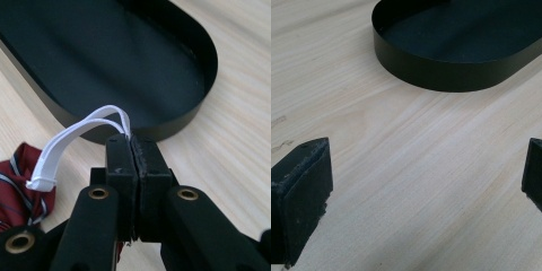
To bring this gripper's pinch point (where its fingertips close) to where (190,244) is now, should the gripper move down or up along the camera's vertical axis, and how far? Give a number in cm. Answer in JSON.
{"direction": "down", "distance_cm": 1.6}

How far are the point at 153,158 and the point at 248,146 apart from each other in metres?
0.145

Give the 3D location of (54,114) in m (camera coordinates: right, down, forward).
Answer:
(-0.066, -0.017, 0.194)

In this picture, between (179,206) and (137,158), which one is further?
(137,158)

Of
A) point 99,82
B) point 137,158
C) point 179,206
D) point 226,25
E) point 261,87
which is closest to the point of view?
point 179,206

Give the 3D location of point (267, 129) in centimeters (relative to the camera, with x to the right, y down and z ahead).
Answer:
(10.8, -0.5, 21.8)

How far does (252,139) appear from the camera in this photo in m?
0.211

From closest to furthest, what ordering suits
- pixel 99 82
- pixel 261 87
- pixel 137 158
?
pixel 137 158, pixel 99 82, pixel 261 87

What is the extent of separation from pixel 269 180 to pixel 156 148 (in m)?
0.136

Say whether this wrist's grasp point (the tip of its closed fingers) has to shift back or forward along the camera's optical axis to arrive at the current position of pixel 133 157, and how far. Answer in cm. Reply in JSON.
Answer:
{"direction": "back", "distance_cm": 2.0}

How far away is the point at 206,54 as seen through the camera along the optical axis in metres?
0.232

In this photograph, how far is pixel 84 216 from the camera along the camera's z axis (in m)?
0.061

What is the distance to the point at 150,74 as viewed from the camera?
0.231 m

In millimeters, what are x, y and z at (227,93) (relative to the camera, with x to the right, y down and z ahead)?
(82, -38, 234)

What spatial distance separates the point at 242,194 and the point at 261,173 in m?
0.025

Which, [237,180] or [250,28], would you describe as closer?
[237,180]

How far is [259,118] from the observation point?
0.222 meters

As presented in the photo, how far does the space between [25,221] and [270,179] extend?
0.578 ft

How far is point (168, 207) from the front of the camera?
2.77 inches

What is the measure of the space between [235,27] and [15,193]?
277mm

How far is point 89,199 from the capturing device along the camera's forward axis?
0.068 meters

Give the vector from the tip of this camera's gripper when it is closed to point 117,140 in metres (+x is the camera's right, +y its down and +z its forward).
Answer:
(-0.002, -0.006, -0.007)

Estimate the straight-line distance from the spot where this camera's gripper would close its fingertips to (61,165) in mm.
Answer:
85

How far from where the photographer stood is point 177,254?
2.59 inches

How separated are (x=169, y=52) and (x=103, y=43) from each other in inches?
2.62

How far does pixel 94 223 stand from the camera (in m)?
0.059
